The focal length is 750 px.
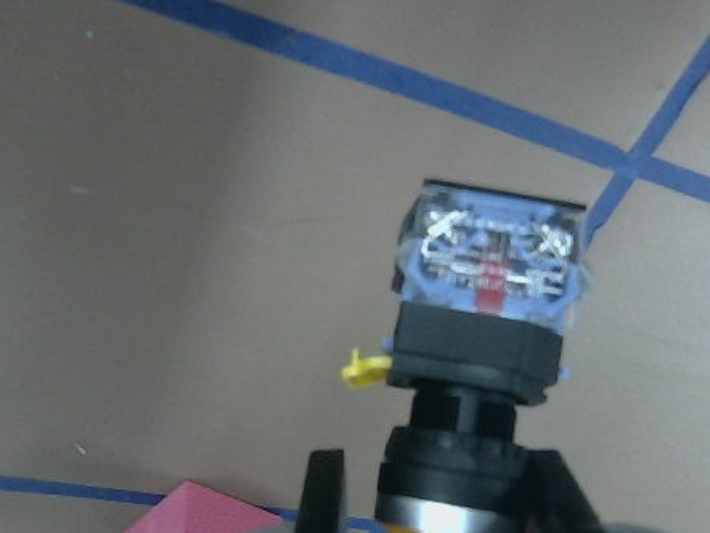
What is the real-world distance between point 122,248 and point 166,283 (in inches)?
0.84

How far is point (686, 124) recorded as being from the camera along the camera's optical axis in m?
0.277

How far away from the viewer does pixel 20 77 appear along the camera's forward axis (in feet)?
0.791

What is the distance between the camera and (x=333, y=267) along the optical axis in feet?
0.972

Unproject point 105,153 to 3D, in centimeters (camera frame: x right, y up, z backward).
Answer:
(-8.4, 3.8, -25.8)

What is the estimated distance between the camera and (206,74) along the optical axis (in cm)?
24.7

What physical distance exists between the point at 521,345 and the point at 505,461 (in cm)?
2.0

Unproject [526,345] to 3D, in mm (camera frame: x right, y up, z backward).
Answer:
(30, -14, -132)

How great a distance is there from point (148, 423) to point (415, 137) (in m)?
0.173

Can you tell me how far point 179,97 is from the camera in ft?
0.822

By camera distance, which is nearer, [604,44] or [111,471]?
[604,44]

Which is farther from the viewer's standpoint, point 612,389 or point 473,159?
point 612,389

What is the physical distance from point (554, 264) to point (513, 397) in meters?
0.026

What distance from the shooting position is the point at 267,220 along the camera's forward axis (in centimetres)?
28.1

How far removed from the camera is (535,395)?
135 millimetres

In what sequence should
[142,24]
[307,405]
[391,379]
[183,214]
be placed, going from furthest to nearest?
[307,405], [183,214], [142,24], [391,379]

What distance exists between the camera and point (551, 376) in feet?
0.445

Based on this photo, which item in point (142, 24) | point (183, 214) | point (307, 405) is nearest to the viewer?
point (142, 24)

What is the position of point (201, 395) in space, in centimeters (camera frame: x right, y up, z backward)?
(-6.7, -5.6, -32.7)

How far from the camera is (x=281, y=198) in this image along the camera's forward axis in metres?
0.276

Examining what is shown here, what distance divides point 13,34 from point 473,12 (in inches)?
5.58

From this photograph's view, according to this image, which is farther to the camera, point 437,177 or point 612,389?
point 612,389

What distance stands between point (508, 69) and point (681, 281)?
0.436ft
